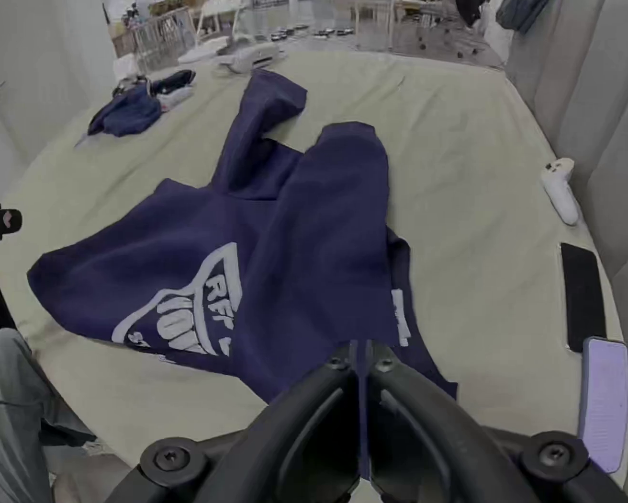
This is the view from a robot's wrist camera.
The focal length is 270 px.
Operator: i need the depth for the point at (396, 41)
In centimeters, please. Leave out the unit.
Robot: 231.1
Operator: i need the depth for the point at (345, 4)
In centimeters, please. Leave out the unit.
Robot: 325.3
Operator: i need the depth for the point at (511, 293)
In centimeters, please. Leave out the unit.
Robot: 24.9
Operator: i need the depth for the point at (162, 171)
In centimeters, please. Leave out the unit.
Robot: 47.1
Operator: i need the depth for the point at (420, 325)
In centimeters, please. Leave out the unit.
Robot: 25.3
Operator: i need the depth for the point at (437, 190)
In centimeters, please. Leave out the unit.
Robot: 34.9
